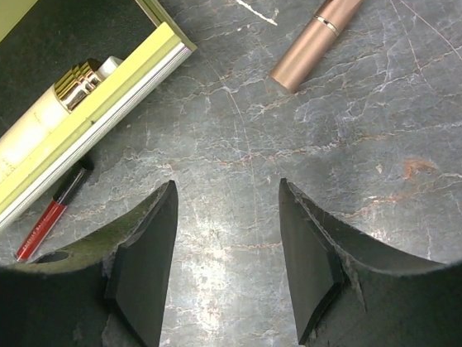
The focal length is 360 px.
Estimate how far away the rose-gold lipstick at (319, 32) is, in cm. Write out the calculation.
True size ≈ 2.0 cm
Edge pixels: (308, 24), (332, 42)
Size in pixels = sqrt((332 - 308)^2 + (42 - 24)^2) = 30 px
Distance = focal length * true size / size in pixels = 360 * 2.0 / 30 = 24.0 cm
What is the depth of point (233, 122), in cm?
26.1
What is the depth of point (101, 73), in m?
0.248
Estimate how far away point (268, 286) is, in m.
0.247
